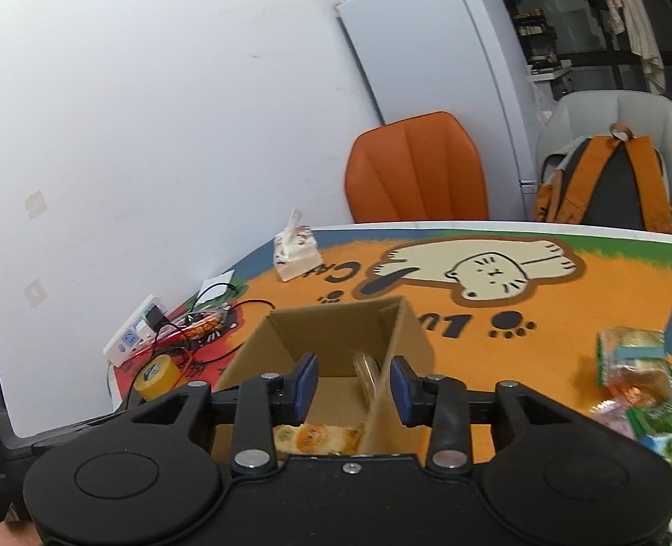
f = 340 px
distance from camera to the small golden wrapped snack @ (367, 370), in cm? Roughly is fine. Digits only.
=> 31
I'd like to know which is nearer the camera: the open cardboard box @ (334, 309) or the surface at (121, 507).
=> surface at (121, 507)
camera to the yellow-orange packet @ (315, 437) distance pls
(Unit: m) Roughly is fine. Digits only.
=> 0.27
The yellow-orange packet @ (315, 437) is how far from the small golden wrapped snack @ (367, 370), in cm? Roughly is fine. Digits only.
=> 8
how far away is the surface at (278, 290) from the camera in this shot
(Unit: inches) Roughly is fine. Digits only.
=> 25
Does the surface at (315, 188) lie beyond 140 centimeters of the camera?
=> no
